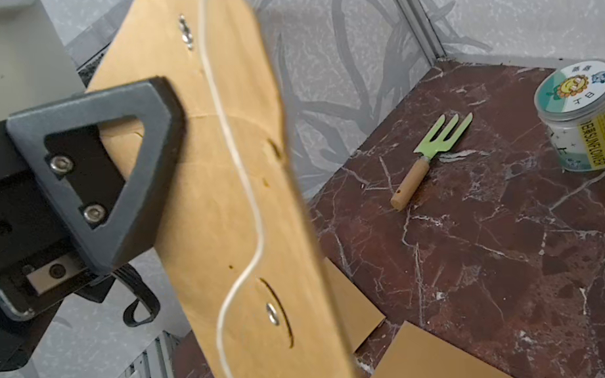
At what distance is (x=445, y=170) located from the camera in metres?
0.627

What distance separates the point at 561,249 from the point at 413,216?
0.707ft

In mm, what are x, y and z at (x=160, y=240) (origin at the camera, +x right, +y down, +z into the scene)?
(-58, 21, 200)

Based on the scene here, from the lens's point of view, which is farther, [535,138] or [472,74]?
[472,74]

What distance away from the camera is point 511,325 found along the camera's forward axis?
40.7cm

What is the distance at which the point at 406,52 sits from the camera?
2.906 ft

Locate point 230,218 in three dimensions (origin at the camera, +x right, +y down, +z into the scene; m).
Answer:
(-0.022, 0.009, 0.147)

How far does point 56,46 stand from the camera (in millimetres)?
225

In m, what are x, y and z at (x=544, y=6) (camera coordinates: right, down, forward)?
(0.351, -0.246, 0.605)

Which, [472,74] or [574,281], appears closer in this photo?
[574,281]

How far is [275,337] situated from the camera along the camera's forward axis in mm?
145

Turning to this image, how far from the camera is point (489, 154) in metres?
0.583

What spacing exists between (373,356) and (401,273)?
0.107 meters

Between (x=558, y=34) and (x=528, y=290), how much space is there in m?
0.399

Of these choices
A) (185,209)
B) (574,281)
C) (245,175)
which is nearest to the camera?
(245,175)

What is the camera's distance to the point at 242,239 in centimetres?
14.4

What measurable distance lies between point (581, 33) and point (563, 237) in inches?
12.57

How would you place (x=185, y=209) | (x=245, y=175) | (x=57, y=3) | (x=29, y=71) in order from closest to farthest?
1. (x=245, y=175)
2. (x=185, y=209)
3. (x=29, y=71)
4. (x=57, y=3)

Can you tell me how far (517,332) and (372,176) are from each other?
377mm

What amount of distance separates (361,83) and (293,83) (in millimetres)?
140

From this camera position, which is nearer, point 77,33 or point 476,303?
point 476,303

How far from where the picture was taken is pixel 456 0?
29.76 inches

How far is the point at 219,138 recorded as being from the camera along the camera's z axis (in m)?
0.141
